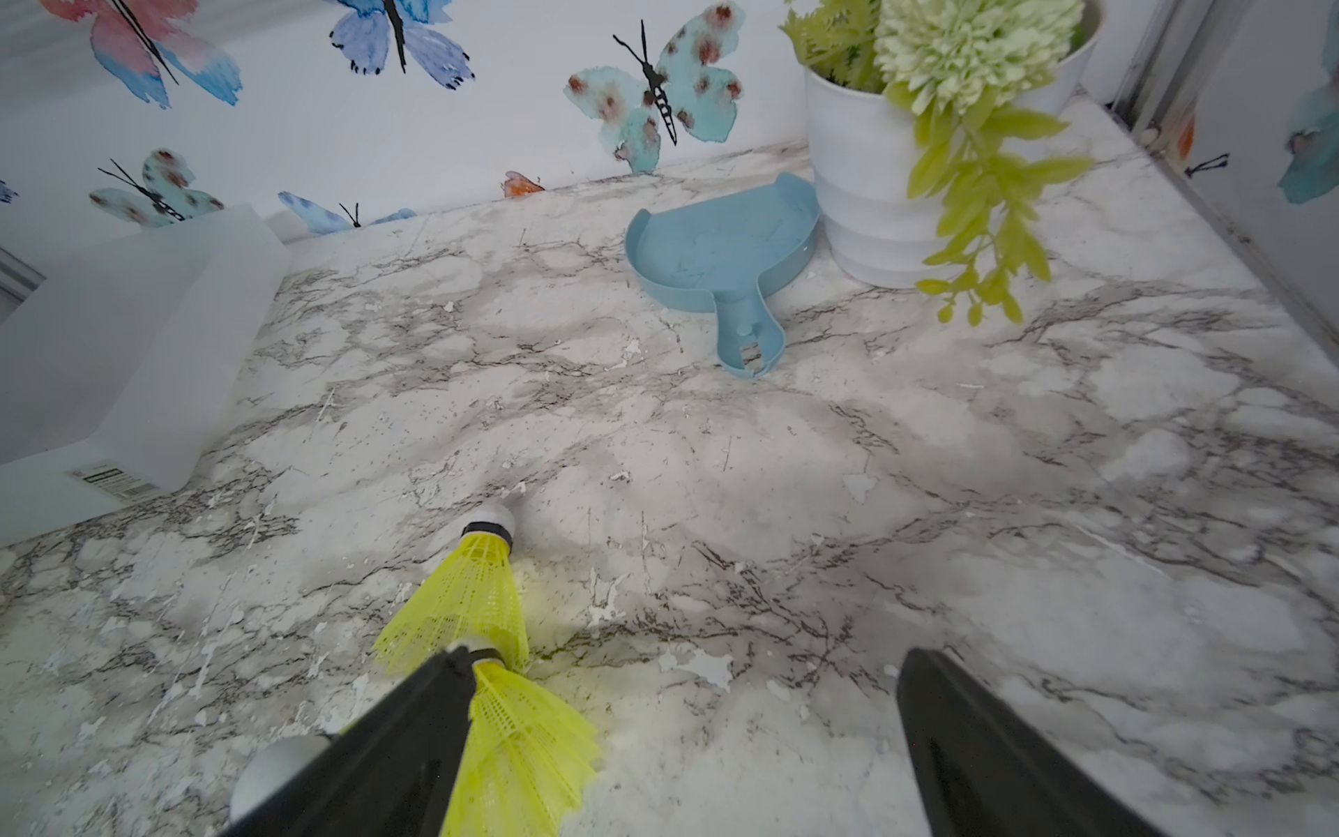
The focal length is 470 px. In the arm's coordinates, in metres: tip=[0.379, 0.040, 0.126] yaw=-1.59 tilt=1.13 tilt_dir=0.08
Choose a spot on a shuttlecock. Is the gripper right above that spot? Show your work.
Shuttlecock: pixel (471, 593)
Where the gripper would land: (734, 741)
Gap right in the image: about -0.102 m
Gap up in the image: about 0.046 m
Image right, in the arm's axes = (cos(yaw), sin(yaw)) = (cos(-1.59), sin(-1.59)) = (-0.019, -1.000)
Image up, in the arm's axes = (-sin(yaw), cos(yaw)) = (1.000, -0.019)
Move = gap right * image right + gap up * image up = -0.102 * (-0.019, -1.000) + 0.046 * (1.000, -0.019) = (0.048, 0.101) m
Target = tip + move = (0.379, 0.040) + (0.048, 0.101) = (0.427, 0.141) m
Length of the move = sqrt(0.048^2 + 0.101^2) = 0.112 m
Lined up (within 0.02 m)? 0.112 >= 0.02, so no
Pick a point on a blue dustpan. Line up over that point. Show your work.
Blue dustpan: pixel (725, 245)
Where the gripper would land: (734, 741)
Gap right in the image: about 0.016 m
Gap up in the image: about 0.282 m
Image right, in the arm's axes = (cos(yaw), sin(yaw)) = (cos(-1.59), sin(-1.59)) = (-0.019, -1.000)
Image up, in the arm's axes = (-sin(yaw), cos(yaw)) = (1.000, -0.019)
Move = gap right * image right + gap up * image up = 0.016 * (-0.019, -1.000) + 0.282 * (1.000, -0.019) = (0.282, -0.021) m
Target = tip + move = (0.379, 0.040) + (0.282, -0.021) = (0.661, 0.019) m
Length of the move = sqrt(0.282^2 + (-0.021)^2) = 0.283 m
Lined up already (within 0.02 m)? 0.283 >= 0.02, so no
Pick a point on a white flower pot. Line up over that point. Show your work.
White flower pot: pixel (870, 203)
Where the gripper would land: (734, 741)
Gap right in the image: about 0.094 m
Gap up in the image: about 0.215 m
Image right, in the arm's axes = (cos(yaw), sin(yaw)) = (cos(-1.59), sin(-1.59)) = (-0.019, -1.000)
Image up, in the arm's axes = (-sin(yaw), cos(yaw)) = (1.000, -0.019)
Move = gap right * image right + gap up * image up = 0.094 * (-0.019, -1.000) + 0.215 * (1.000, -0.019) = (0.213, -0.098) m
Target = tip + move = (0.379, 0.040) + (0.213, -0.098) = (0.592, -0.058) m
Length of the move = sqrt(0.213^2 + (-0.098)^2) = 0.234 m
Lined up already (within 0.02 m)? 0.234 >= 0.02, so no
